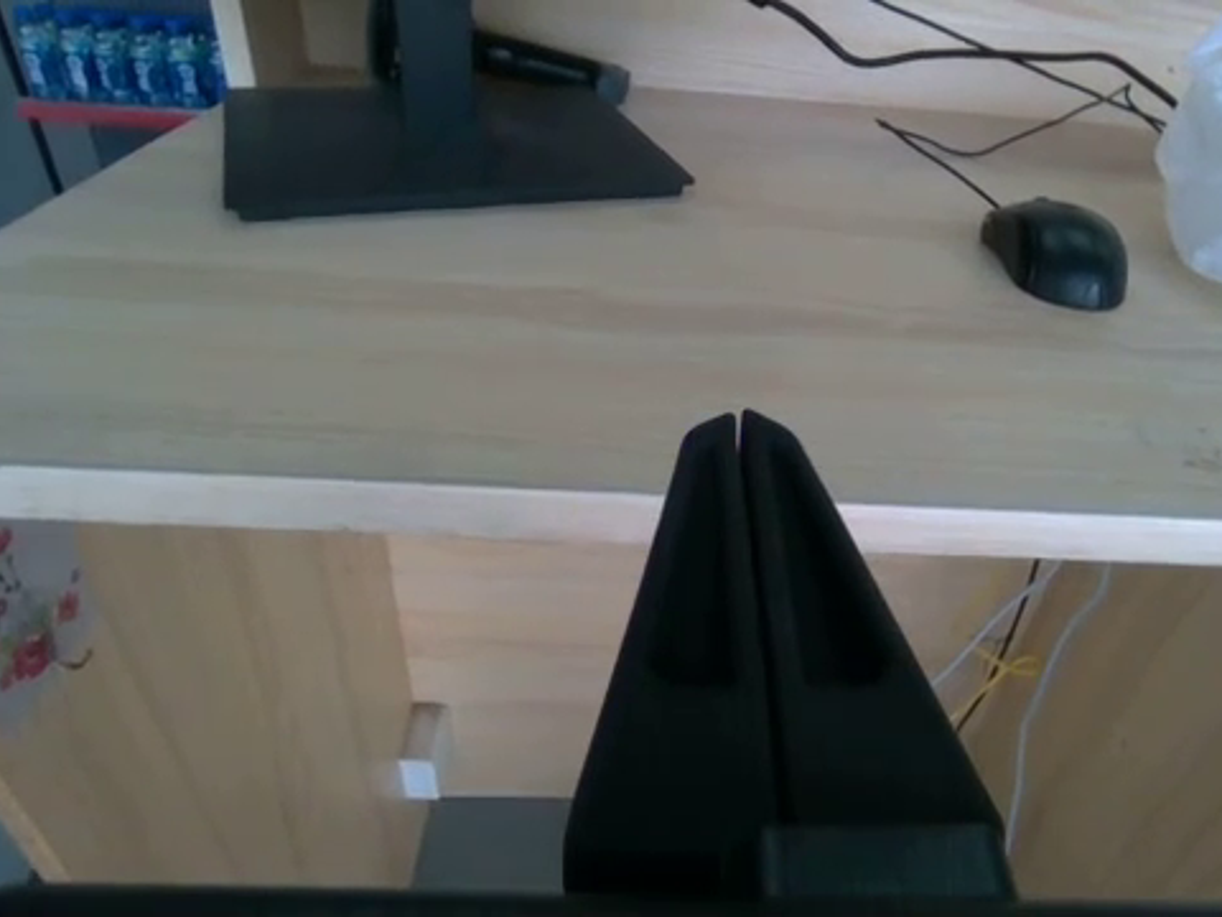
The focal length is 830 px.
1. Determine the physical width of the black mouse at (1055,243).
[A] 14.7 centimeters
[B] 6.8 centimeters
B
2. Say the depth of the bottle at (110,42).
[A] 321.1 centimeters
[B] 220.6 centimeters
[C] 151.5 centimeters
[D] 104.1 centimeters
D
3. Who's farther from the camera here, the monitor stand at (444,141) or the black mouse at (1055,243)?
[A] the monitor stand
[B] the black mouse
A
